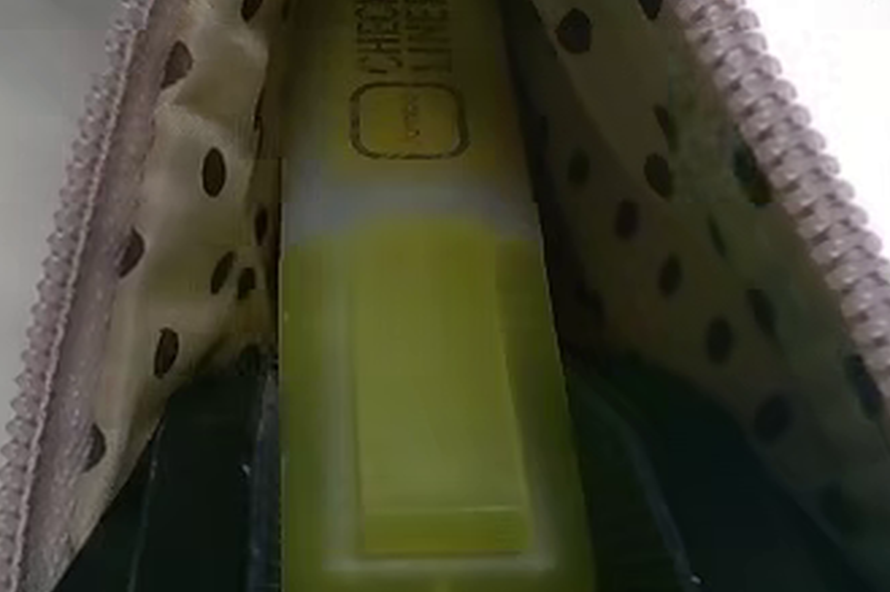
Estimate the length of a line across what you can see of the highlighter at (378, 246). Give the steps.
Actual size ~ 2.3 cm
Opposite edges: (283, 248), (540, 245)
Size in the image = sqrt((540 - 283)**2 + (248 - 245)**2) = 257 px
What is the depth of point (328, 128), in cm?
10.1
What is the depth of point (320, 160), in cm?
10.0
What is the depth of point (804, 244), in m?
0.070
